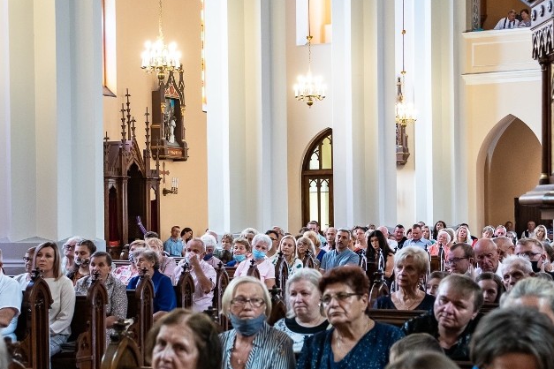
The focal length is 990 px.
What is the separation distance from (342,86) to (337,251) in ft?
18.6

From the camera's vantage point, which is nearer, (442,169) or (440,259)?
(440,259)

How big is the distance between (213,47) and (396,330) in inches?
373

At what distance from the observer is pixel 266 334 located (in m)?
5.08

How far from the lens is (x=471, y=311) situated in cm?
478

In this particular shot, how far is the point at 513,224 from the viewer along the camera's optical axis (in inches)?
942

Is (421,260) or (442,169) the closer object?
(421,260)

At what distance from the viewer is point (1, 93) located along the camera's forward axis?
985cm

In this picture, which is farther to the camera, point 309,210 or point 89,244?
point 309,210

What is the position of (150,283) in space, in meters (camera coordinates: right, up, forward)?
(-1.03, -0.81, 8.08)

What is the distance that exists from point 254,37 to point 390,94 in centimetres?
416

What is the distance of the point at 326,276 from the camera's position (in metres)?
4.92

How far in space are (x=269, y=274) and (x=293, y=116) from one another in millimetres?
14523

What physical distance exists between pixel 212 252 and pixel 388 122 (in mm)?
6377

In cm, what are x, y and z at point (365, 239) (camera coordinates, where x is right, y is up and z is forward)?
(129, -81, 1453)

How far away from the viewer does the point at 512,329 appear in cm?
303

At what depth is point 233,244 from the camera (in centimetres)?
1160

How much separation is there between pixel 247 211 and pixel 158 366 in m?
10.6

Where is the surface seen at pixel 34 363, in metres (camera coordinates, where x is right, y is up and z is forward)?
(-1.74, -1.28, 7.06)

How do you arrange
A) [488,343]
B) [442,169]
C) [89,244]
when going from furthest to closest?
[442,169] → [89,244] → [488,343]

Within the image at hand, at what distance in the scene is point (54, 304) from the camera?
7666mm

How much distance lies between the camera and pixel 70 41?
1028 cm

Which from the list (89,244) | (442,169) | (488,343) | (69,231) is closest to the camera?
(488,343)
